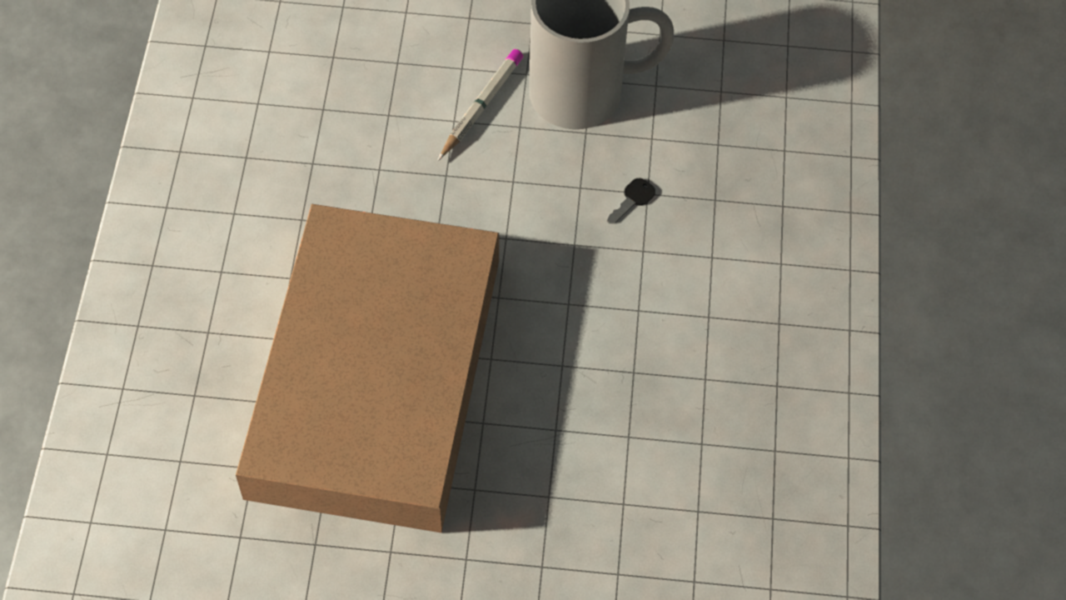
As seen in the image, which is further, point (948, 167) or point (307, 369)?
point (948, 167)

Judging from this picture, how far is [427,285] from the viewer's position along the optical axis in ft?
4.003

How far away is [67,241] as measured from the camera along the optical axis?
2.161 meters

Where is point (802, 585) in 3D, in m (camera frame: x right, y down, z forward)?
(0.176, 0.186, 1.159)

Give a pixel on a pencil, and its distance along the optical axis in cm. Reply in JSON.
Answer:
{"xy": [482, 101], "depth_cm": 133.9}

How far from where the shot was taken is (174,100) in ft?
4.417

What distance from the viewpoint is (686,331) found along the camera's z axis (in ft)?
4.111

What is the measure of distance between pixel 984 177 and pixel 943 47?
0.206 m

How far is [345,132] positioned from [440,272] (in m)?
0.170

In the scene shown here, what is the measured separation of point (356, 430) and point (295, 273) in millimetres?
128

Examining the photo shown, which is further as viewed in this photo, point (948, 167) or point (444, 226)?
point (948, 167)

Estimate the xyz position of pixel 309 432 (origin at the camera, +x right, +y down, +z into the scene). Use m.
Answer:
(-0.146, 0.087, 1.162)

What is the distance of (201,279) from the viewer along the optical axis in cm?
126.8

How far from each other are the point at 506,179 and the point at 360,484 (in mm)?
284

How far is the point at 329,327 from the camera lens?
1.202m

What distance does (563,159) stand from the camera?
52.17 inches

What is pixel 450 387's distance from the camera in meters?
1.181

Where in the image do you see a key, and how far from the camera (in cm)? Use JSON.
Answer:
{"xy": [633, 197], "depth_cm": 130.5}

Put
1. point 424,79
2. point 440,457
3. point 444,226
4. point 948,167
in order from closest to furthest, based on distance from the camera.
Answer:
point 440,457 → point 444,226 → point 424,79 → point 948,167
